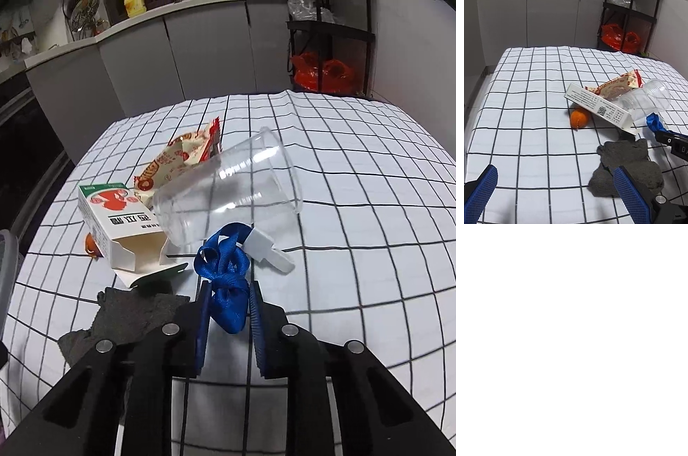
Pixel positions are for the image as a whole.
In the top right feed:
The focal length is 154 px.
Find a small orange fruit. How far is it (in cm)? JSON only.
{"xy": [579, 119], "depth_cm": 22.9}
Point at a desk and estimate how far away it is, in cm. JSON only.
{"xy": [531, 157], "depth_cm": 20.2}
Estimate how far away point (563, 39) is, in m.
1.02
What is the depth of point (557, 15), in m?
0.87
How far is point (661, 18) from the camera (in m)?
0.55
